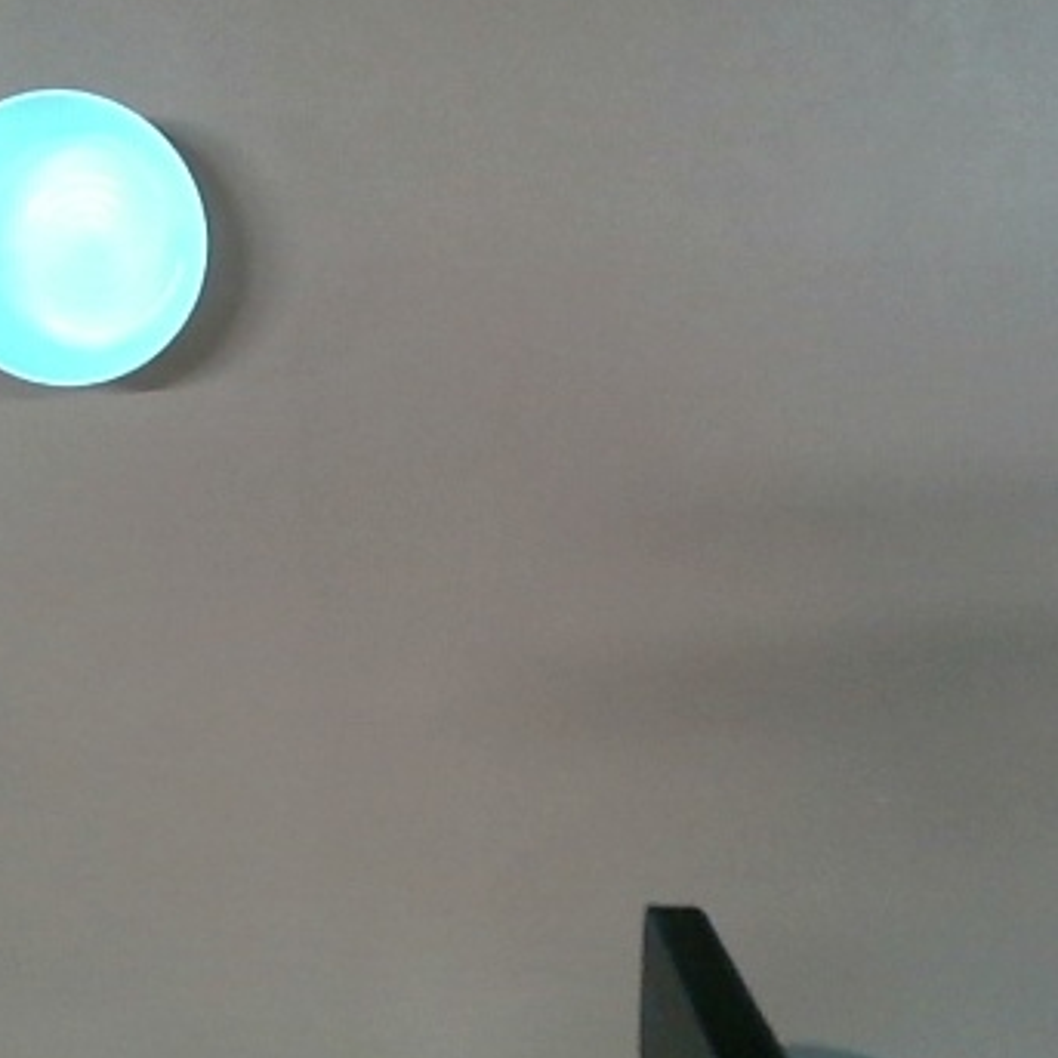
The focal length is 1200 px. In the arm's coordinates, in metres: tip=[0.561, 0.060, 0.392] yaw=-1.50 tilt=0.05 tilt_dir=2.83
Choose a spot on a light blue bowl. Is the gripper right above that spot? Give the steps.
Light blue bowl: pixel (60, 229)
Where the gripper would land: (365, 488)
Gap right in the image: about -0.134 m
Gap up in the image: about 0.119 m
Image right, in the arm's axes = (cos(yaw), sin(yaw)) = (cos(-1.50), sin(-1.50)) = (0.071, -0.997)
Image up, in the arm's axes = (-sin(yaw), cos(yaw)) = (0.997, 0.071)
Move = gap right * image right + gap up * image up = -0.134 * (0.071, -0.997) + 0.119 * (0.997, 0.071) = (0.109, 0.142) m
Target = tip + move = (0.561, 0.060) + (0.109, 0.142) = (0.670, 0.202) m
Length of the move = sqrt(0.109^2 + 0.142^2) = 0.179 m
Lined up (within 0.02 m)? 0.179 >= 0.02, so no
